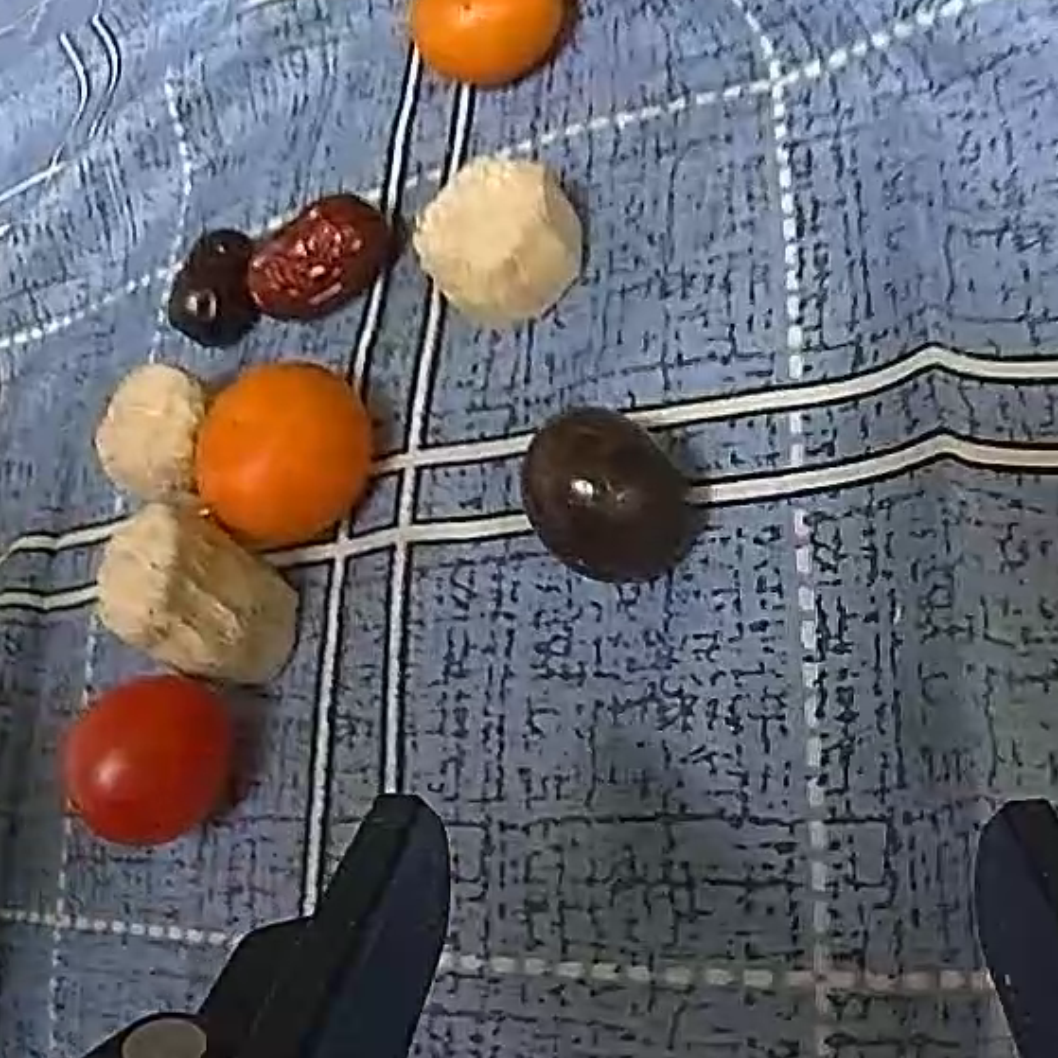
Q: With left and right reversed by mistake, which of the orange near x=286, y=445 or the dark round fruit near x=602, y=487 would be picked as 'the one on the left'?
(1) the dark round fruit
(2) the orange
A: (1)
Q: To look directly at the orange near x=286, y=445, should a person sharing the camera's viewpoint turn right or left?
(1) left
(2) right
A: (1)
